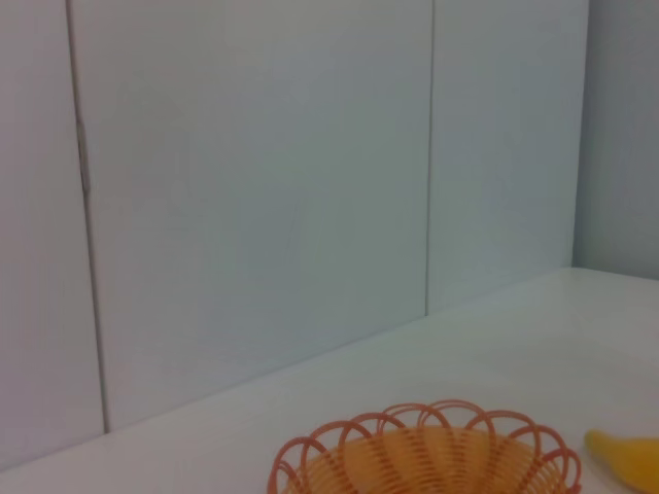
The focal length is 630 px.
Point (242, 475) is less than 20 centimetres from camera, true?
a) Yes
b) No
b
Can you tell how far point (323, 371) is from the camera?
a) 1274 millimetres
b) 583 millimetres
b
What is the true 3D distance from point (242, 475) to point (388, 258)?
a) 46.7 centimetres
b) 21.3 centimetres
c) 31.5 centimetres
c
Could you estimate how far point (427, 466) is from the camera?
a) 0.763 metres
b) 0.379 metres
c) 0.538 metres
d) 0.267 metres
b
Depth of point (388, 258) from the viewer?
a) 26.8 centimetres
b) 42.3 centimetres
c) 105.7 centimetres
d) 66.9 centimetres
d
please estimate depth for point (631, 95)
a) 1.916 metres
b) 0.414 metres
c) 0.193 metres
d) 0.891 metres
d
